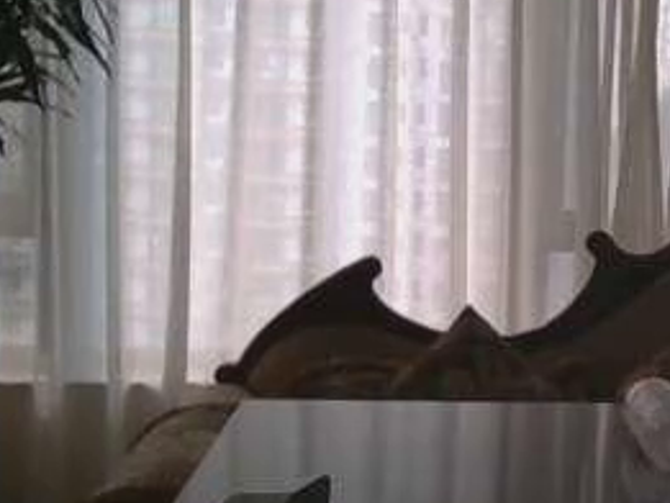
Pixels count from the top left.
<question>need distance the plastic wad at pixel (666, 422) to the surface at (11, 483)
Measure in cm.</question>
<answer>roughly 251.0 cm</answer>
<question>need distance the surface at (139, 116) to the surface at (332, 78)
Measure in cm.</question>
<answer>roughly 53.9 cm</answer>
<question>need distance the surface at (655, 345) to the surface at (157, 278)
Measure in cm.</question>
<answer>roughly 141.7 cm</answer>
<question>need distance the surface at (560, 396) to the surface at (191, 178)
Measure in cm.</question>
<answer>roughly 132.9 cm</answer>
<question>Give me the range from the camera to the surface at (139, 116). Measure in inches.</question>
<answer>Its depth is about 115.0 in.</answer>
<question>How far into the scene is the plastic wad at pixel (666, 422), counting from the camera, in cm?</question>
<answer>It's 85.5 cm away.</answer>
